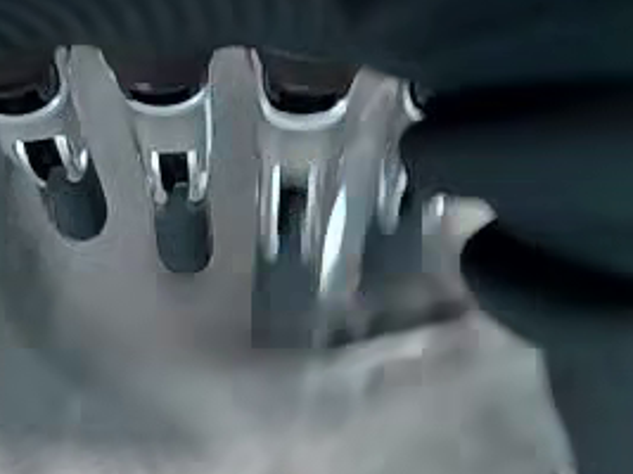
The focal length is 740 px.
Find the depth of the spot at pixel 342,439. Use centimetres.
Roughly 59.6 centimetres.

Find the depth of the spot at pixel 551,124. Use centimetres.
Roughly 6.3 centimetres.

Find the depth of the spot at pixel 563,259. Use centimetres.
Roughly 7.0 centimetres.

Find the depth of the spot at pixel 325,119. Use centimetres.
Roughly 14.2 centimetres.

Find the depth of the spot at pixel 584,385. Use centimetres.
Roughly 7.1 centimetres.

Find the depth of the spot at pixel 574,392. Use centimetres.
Roughly 7.3 centimetres.

